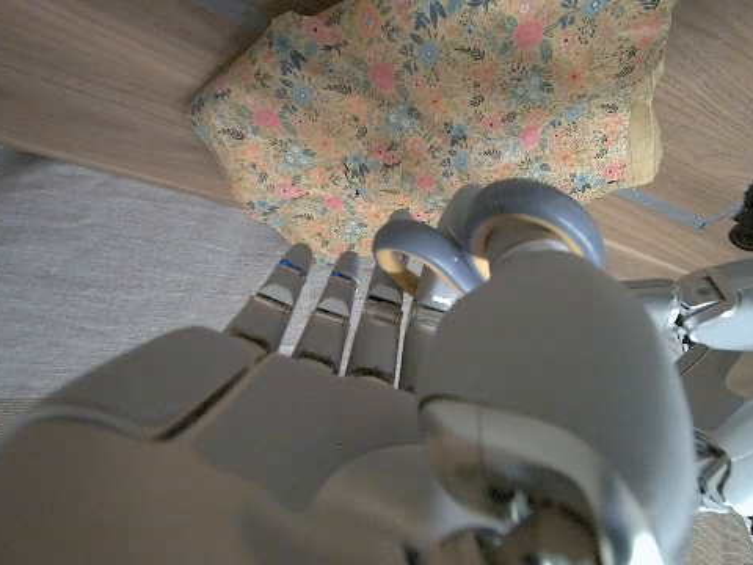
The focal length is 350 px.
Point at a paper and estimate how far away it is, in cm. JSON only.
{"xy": [449, 94], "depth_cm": 31.4}
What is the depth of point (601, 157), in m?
0.389
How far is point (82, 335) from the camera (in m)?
0.370
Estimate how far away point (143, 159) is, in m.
0.425
